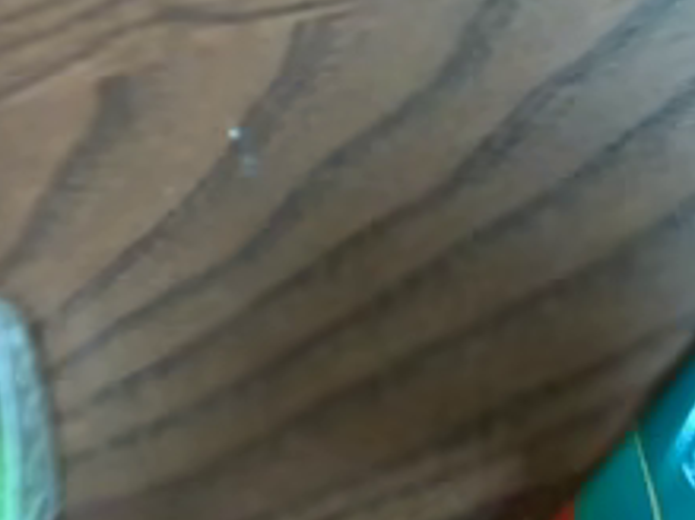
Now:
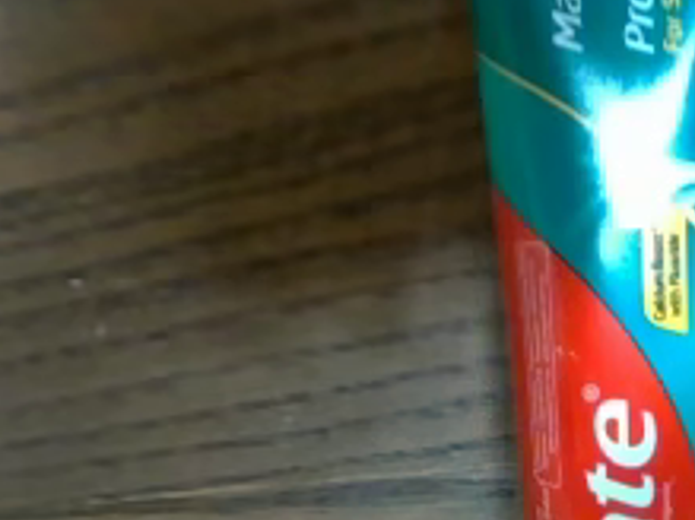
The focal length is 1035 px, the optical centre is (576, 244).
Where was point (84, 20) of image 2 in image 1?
[221, 496]
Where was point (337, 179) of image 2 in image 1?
out of view
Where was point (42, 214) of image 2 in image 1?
out of view
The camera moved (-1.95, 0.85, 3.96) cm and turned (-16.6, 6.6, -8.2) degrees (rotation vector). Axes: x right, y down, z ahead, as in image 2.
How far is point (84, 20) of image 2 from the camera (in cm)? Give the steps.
Match in image 1: (221, 496)
Lens distortion: small
With the camera's turn undone = (221, 496) rotated by (16.6, -6.6, 8.2) degrees = (78, 134)
Disparity in y = 134 - 20 = 114 px
Pixels from centre = 134 - 244 = -110 px
Depth = (focal length · move down - pixels from centre · move ahead) / disparity = (1035 · 0.85 - (-110) · 3.96) / 114 = (879.75 - (-435.6)) / 114 = 1315.35 / 114 = 11.5 cm
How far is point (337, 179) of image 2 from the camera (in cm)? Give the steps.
Match in image 1: out of view, so can't triangulate
Depth ≈ 11.6 cm
